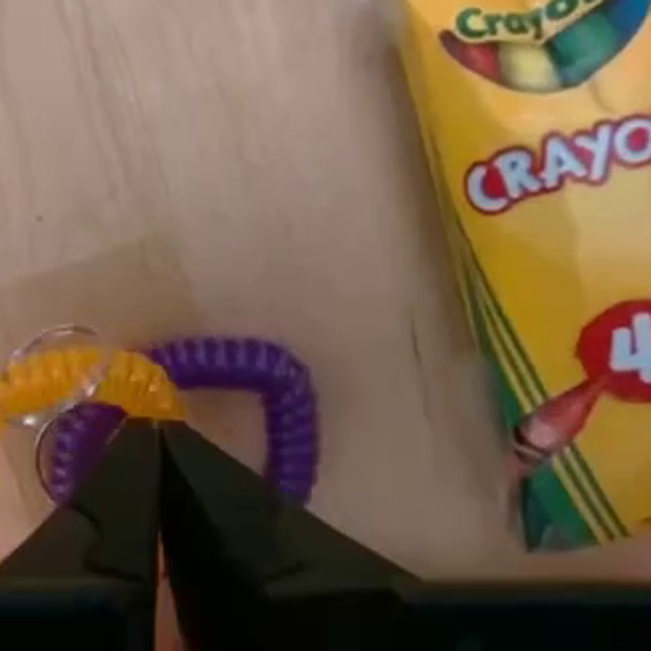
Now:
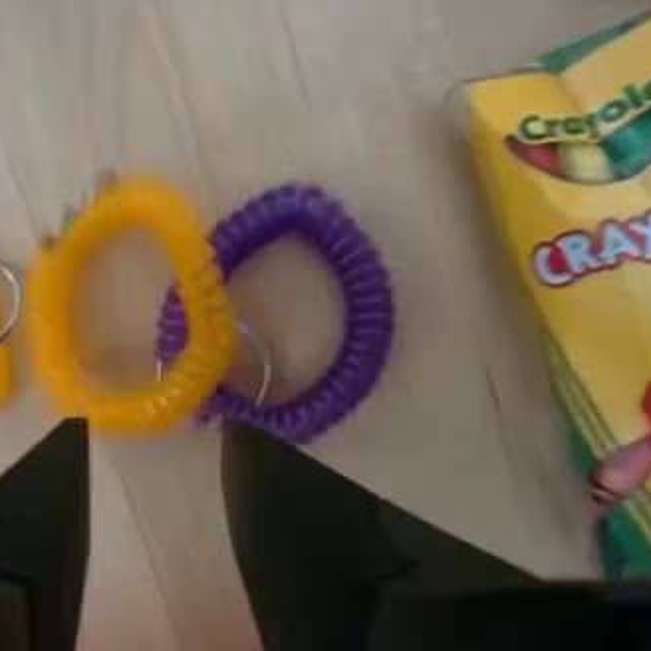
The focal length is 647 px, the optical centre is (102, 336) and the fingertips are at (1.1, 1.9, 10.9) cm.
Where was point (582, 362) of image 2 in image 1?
[513, 301]
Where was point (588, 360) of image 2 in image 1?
[520, 298]
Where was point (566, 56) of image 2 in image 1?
out of view
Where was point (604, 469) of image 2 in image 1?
[531, 422]
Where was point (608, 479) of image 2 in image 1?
[535, 434]
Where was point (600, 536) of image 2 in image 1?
[521, 499]
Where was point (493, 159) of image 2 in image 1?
[425, 60]
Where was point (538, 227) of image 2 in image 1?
[474, 142]
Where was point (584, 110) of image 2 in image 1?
[529, 5]
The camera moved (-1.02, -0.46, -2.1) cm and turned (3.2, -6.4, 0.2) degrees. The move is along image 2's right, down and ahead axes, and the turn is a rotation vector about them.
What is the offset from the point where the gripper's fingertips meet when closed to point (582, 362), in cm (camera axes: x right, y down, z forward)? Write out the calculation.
Same point in image 1: (513, 301)
Lens distortion: small
Without the rotation = (513, 301) rotated by (-3.2, 6.4, -0.2) degrees = (622, 334)
Disparity in x = 622 − 582 = 40 px
Pixels from centre = 622 − 102 = 520 px
Depth = (focal length × move right − pixels from centre × move ahead) ÷ disparity = (647 × (-1.02) − 520 × (-2.1)) ÷ 40 = (-659.94 − (-1092)) ÷ 40 = 432.06 ÷ 40 = 10.8 cm
Right of the camera = (x − centre x) × depth ÷ focal length = (582 − 102) × 10.8 ÷ 647 = 8.0 cm
Down from the camera = (y − centre y) × depth ÷ focal length = (362 − 336) × 10.8 ÷ 647 = 0.4 cm
Offset = (right, down, depth) − fingertips = (8.0, 0.4, 10.8) − (1.1, 1.9, 10.9) = (6.9, -1.5, -0.1) cm
If I closed now, would that point be between the fingertips? no
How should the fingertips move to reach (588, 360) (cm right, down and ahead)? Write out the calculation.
Same point in image 1: (520, 298)
Lens distortion: small
Without the rotation = (520, 298) rotated by (-3.2, 6.4, -0.2) degrees = (630, 331)
Disparity in x = 630 − 588 = 42 px
Pixels from centre = 630 − 102 = 528 px
Depth = (focal length × move right − pixels from centre × move ahead) ÷ disparity = (647 × (-1.02) − 528 × (-2.1)) ÷ 42 = (-659.94 − (-1108.8)) ÷ 42 = 448.86 ÷ 42 = 10.7 cm
Right of the camera = (x − centre x) × depth ÷ focal length = (588 − 102) × 10.7 ÷ 647 = 8.0 cm
Down from the camera = (y − centre y) × depth ÷ focal length = (360 − 336) × 10.7 ÷ 647 = 0.4 cm
Offset = (right, down, depth) − fingertips = (8.0, 0.4, 10.7) − (1.1, 1.9, 10.9) = (6.9, -1.5, -0.2) cm
If I closed now, would that point be between the fingertips? no
